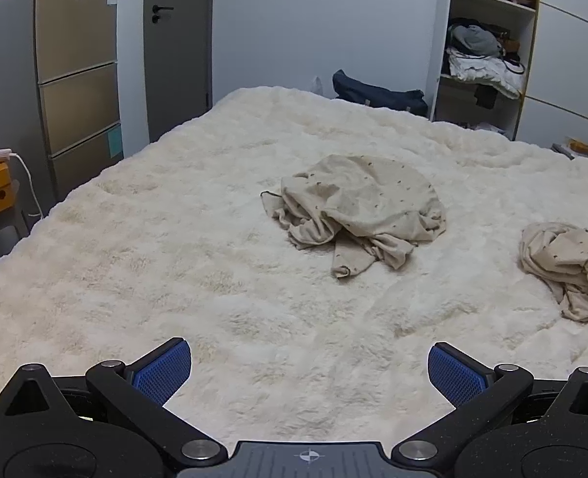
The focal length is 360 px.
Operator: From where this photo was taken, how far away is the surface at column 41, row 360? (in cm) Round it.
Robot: 38 cm
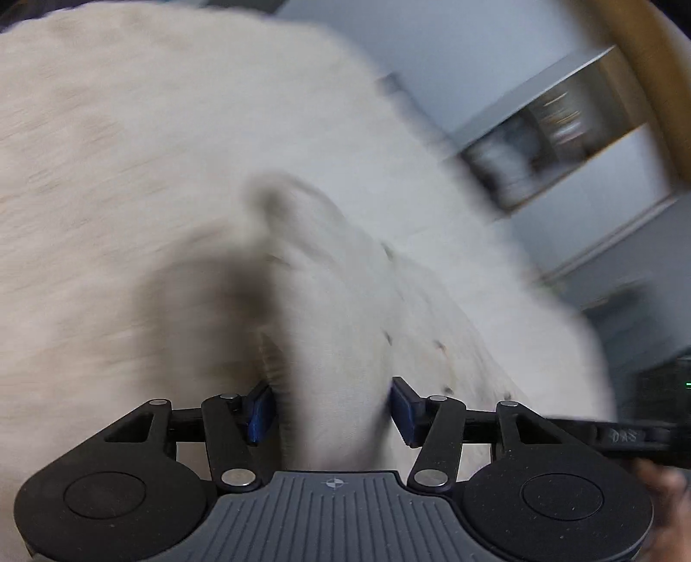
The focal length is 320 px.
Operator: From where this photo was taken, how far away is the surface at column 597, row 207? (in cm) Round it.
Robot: 161 cm
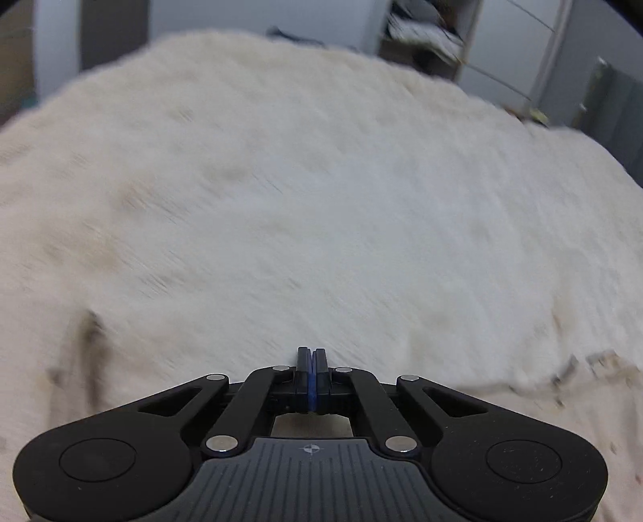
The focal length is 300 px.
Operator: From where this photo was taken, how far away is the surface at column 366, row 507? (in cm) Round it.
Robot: 5 cm
